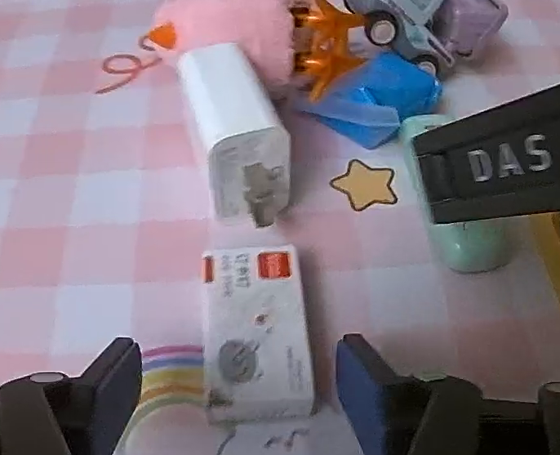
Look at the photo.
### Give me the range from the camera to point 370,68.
240 mm

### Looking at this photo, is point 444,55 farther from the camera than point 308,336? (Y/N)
Y

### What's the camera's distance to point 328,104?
234 mm

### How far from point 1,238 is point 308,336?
119 mm

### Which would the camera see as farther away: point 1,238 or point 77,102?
point 77,102

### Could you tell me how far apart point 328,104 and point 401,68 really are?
37 mm

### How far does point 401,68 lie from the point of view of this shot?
242 mm

